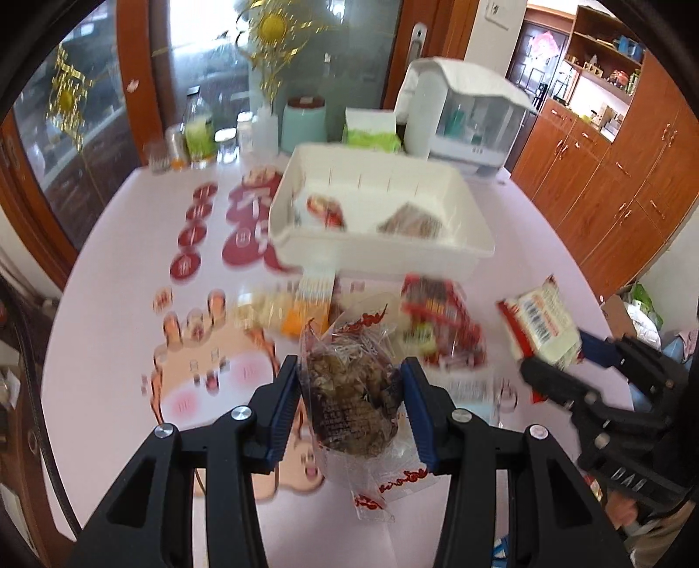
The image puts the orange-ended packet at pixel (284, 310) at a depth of 28.8 cm.
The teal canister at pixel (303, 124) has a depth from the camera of 48.5 cm.
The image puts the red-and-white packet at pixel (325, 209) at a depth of 39.0 cm.
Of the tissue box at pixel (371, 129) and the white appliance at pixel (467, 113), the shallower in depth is the white appliance.
